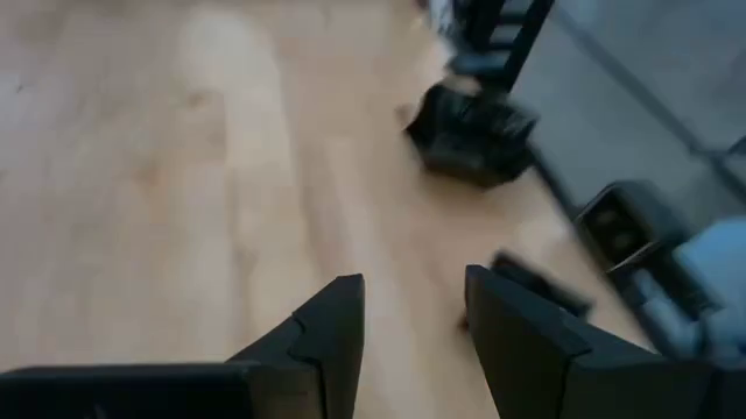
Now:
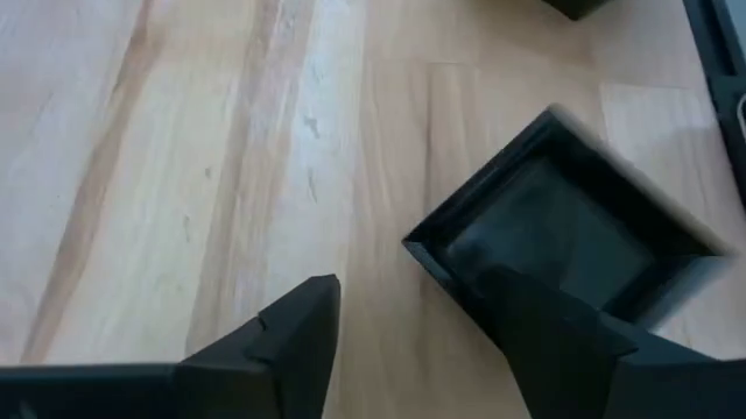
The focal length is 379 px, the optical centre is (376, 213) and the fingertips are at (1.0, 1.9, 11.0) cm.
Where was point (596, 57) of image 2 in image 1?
[504, 212]
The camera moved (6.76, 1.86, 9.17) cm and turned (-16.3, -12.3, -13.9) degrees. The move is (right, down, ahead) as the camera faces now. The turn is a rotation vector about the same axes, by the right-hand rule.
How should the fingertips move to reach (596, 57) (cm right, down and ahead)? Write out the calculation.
Match in image 1: (504, 212)
Lens distortion: small
With the camera's turn undone = (504, 212) rotated by (16.3, 12.3, 13.9) degrees = (619, 143)
Disparity in y = 143 - 57 = 86 px
Pixels from centre = 143 - 213 = -70 px
Depth = (focal length * move down - pixels from centre * move ahead) / disparity = (379 * 1.86 - (-70) * 9.17) / 86 = (704.94 - (-641.9)) / 86 = 1346.84 / 86 = 15.7 cm
Right of the camera: about 9.2 cm
Down from the camera: about -6.6 cm
Offset = (right, down, depth) - fingertips = (9.2, -6.6, 15.7) - (1.0, 1.9, 11.0) = (8.2, -8.5, 4.7) cm
Is that point where the fingertips would close? no
